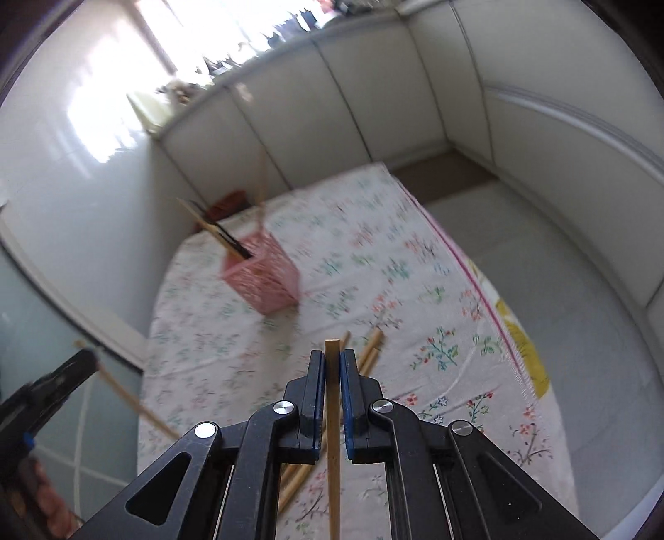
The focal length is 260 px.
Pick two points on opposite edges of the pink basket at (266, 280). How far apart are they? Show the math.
True size ≈ 8.6 cm
Opposite edges: (243, 298), (286, 254)
Size in the image = sqrt((286 - 243)^2 + (298 - 254)^2) = 62 px
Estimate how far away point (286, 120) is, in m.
0.87
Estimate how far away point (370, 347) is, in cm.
26.6
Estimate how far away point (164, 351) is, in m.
0.44
